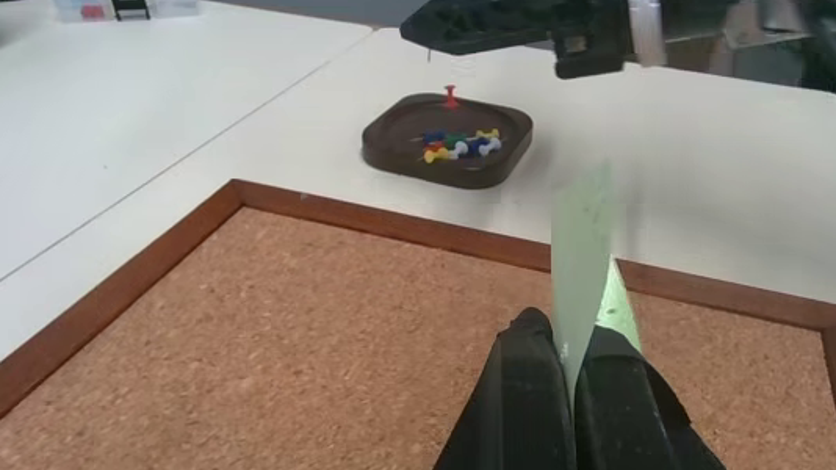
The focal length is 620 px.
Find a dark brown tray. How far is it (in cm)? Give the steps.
Position in the image: (392, 141)
Edge pixels: (370, 124), (522, 155)
Size in the image = sqrt((522 - 370)**2 + (155 - 124)**2) = 155 px
Actual size ~ 9.3 cm
Distance from the camera = focal length * actual size / size in the image = 620 * 9.3 / 155 = 37.2 cm
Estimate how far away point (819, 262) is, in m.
0.299
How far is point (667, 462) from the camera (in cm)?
6.2
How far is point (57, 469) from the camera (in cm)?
17.4
